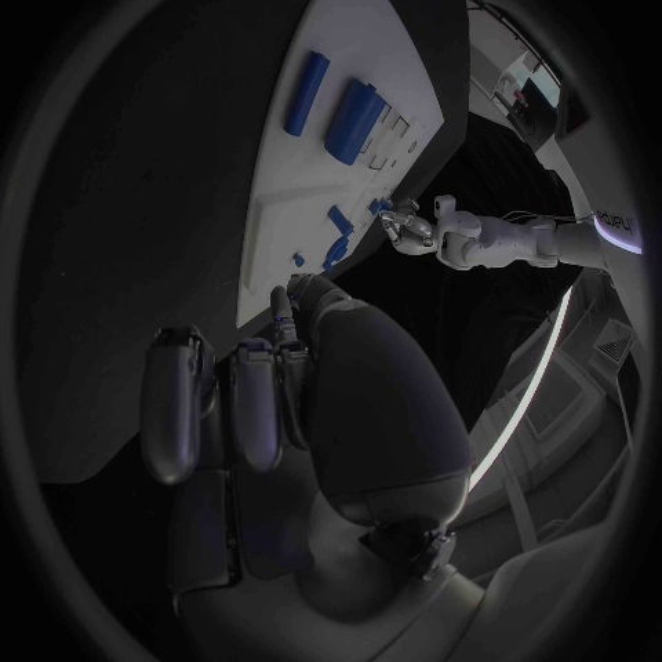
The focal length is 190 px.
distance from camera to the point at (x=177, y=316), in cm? 15.7 cm.
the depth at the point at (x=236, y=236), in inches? 6.2 in.
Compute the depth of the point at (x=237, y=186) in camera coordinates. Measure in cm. That's 11.7 cm.
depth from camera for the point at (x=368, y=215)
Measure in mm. Approximately 383 mm.
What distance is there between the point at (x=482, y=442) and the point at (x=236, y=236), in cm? That's roughly 401.0 cm.
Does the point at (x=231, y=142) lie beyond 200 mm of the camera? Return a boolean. False
